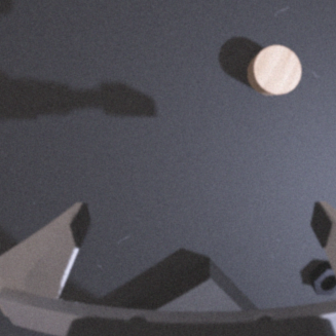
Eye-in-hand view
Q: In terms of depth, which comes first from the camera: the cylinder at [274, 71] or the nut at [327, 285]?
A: The cylinder.
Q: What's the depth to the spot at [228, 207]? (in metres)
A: 0.27 metres.
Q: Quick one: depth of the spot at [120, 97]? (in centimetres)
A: 26 centimetres.
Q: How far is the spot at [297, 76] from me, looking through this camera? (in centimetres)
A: 20 centimetres.
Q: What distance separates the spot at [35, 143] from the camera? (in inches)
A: 11 inches.
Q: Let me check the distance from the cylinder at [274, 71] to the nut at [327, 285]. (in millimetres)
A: 229 millimetres.
